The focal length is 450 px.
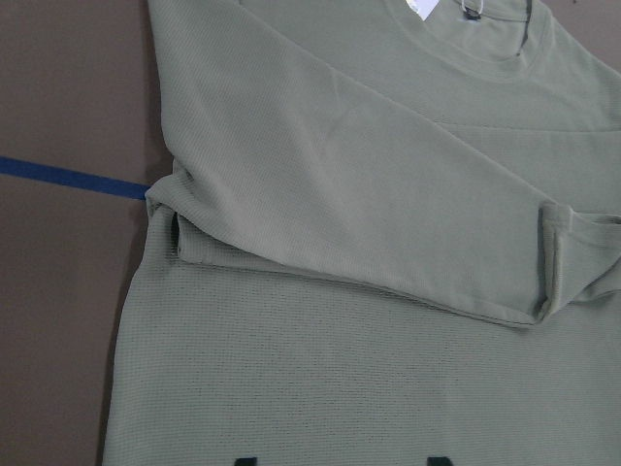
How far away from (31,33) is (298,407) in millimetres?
288

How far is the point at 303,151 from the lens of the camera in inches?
13.21

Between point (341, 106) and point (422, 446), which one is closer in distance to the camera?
point (422, 446)

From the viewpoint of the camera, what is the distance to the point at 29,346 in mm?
246

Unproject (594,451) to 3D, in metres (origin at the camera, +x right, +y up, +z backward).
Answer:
(0.253, -0.193, -0.399)

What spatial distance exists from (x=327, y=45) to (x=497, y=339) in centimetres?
27.7

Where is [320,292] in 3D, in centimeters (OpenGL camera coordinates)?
(0.7, -4.0, -31.6)

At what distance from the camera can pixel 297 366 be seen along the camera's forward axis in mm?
300

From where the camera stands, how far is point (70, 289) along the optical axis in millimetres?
258

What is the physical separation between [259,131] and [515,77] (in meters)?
0.28

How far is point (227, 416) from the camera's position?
0.28 meters

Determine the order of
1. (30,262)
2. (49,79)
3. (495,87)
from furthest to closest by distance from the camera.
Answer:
1. (495,87)
2. (49,79)
3. (30,262)

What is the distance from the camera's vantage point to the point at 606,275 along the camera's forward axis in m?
0.43

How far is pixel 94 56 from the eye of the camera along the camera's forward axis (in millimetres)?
289

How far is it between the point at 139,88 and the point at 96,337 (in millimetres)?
160

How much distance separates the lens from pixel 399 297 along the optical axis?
341mm

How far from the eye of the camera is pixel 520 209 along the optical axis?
16.22 inches

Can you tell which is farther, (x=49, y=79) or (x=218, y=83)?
(x=218, y=83)

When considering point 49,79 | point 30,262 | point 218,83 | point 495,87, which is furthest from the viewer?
point 495,87

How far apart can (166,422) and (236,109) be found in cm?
21.0

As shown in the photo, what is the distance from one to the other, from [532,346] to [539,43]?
1.018ft

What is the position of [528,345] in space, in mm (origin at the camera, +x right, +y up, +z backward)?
(187, -94, -387)

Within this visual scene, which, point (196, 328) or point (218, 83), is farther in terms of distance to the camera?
point (218, 83)
